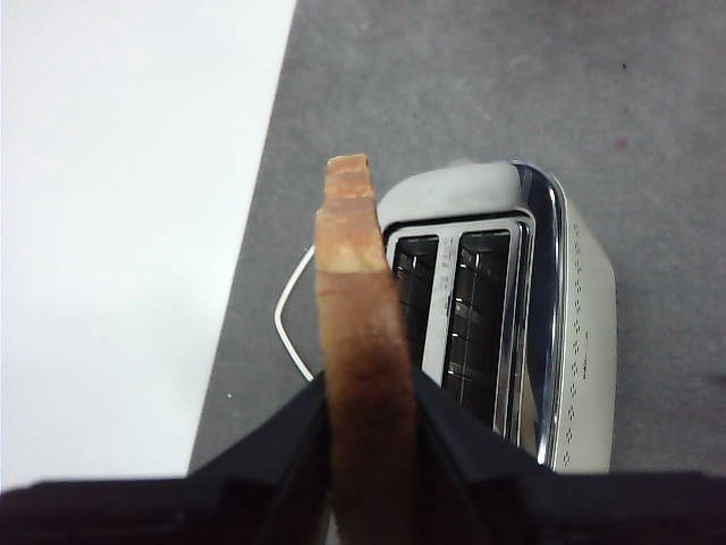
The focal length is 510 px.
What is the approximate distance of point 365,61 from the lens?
0.764m

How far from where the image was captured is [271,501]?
3.06 inches

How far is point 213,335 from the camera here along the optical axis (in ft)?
2.462

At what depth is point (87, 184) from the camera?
0.610 m

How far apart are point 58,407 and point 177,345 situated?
16.1cm

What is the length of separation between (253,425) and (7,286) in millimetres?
320

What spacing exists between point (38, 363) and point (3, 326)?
2.08 inches

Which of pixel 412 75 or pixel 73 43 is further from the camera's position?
pixel 412 75

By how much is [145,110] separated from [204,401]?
403 mm

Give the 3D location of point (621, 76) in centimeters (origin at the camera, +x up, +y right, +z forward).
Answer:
(20.0, 25.3, 52.6)

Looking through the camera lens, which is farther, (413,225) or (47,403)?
(47,403)

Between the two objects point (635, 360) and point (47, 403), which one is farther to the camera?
point (47, 403)

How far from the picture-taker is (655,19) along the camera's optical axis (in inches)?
20.59

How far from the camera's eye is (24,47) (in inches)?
22.15

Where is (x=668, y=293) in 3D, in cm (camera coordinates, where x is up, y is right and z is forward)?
(-1.7, 25.2, 44.0)

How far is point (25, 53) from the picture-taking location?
56.3 centimetres

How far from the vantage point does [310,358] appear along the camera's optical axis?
2.131 feet

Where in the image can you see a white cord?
(279, 321)

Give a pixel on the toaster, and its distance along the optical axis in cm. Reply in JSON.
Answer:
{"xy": [546, 341], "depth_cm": 30.3}
